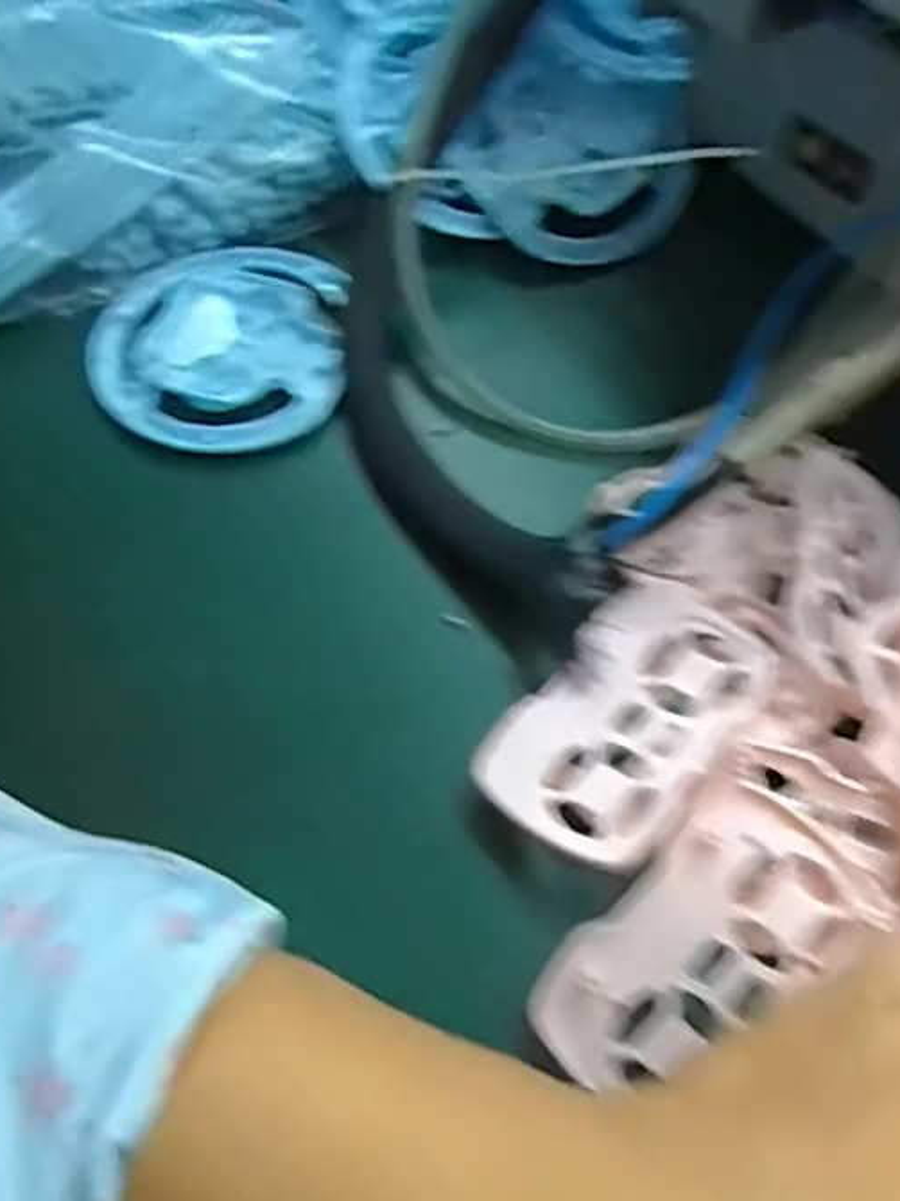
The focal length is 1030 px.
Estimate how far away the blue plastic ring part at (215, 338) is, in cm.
41.0
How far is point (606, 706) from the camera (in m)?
0.296
